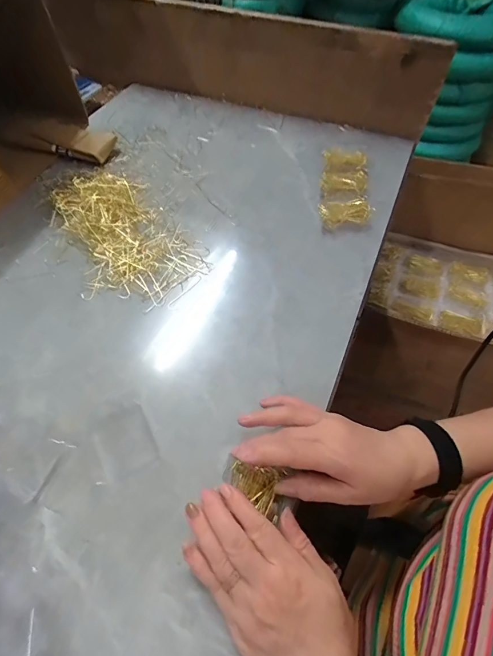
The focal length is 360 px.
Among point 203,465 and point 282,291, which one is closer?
point 203,465

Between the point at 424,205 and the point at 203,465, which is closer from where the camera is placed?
the point at 203,465

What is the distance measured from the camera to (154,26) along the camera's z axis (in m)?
0.706

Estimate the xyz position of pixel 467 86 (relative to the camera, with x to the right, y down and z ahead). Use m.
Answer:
(0.918, -1.005, 1.481)

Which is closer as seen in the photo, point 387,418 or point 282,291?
point 282,291

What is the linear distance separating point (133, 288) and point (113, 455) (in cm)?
20.9

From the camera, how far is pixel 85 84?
2.510 feet

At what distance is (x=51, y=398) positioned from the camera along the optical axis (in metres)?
0.381

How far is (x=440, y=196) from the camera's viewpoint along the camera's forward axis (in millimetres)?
704

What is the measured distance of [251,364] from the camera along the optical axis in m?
0.398

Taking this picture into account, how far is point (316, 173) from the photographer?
59.1 cm

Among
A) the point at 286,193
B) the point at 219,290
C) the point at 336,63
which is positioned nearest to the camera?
the point at 219,290

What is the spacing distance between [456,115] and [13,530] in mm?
1802

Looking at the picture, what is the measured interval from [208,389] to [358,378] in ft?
1.514

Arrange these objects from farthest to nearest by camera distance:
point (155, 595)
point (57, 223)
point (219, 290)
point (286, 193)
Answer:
1. point (286, 193)
2. point (57, 223)
3. point (219, 290)
4. point (155, 595)

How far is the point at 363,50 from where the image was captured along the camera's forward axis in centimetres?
60.2

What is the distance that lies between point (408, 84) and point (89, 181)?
0.572 m

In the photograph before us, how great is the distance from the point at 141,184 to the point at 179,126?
20.2 centimetres

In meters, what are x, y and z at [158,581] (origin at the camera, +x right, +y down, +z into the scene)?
(-0.072, 0.207, 0.291)

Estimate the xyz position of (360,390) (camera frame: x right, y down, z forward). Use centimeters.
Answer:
(24.6, 13.6, 77.3)

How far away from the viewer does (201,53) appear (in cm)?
73.6

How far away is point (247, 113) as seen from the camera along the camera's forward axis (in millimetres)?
725

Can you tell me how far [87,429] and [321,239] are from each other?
387 millimetres
